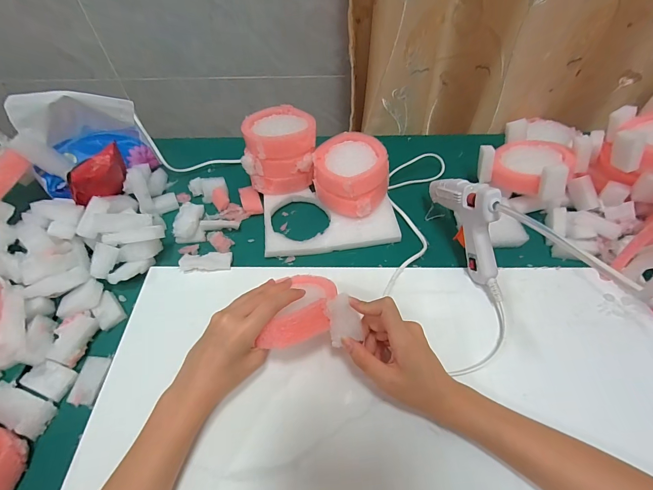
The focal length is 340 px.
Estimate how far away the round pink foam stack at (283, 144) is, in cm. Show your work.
Endpoints: (278, 105), (278, 195)
Physical size ≈ 12.7 cm
Size in the image = 195 − 105 = 90 px
Distance = focal length × physical size ÷ size in the image = 340 × 12.7 ÷ 90 = 48.0 cm
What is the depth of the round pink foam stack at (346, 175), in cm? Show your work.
Endpoints: (350, 132), (350, 218)
Physical size ≈ 11.8 cm
Size in the image = 218 − 132 = 86 px
Distance = focal length × physical size ÷ size in the image = 340 × 11.8 ÷ 86 = 46.7 cm
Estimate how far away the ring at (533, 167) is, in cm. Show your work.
Endpoints: (479, 158), (573, 176)
Physical size ≈ 13.1 cm
Size in the image = √((573 − 479)² + (176 − 158)²) = 96 px
Distance = focal length × physical size ÷ size in the image = 340 × 13.1 ÷ 96 = 46.4 cm
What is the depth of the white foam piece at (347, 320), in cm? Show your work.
Endpoints: (332, 299), (341, 347)
Physical size ≈ 4.5 cm
Size in the image = √((341 − 332)² + (347 − 299)²) = 49 px
Distance = focal length × physical size ÷ size in the image = 340 × 4.5 ÷ 49 = 31.2 cm
